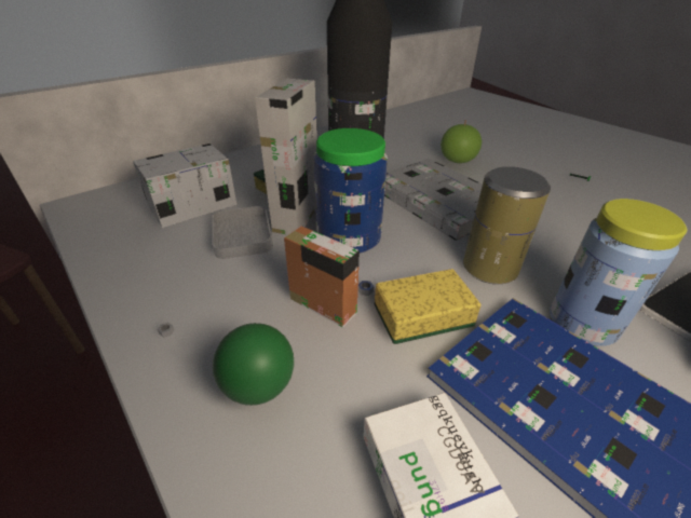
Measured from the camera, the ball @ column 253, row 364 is 30cm away.
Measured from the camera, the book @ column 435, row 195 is 57cm away.
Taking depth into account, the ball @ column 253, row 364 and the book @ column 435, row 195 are 38cm apart.
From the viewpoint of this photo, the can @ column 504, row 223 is 40cm away.
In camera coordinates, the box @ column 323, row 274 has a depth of 38cm.
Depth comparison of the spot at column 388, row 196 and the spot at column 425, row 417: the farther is the spot at column 388, row 196.
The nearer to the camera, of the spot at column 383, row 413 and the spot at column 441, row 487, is the spot at column 441, row 487.
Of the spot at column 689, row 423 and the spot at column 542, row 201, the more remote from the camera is the spot at column 542, row 201.
